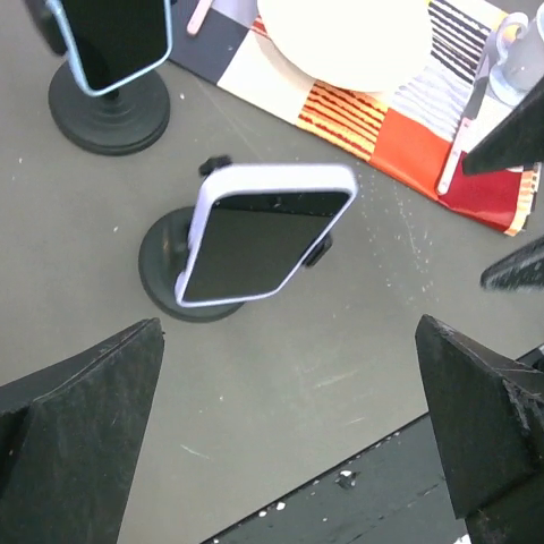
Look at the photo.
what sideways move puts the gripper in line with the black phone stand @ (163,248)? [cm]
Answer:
Left 11.4 cm
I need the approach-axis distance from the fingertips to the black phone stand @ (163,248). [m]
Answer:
Around 0.196 m
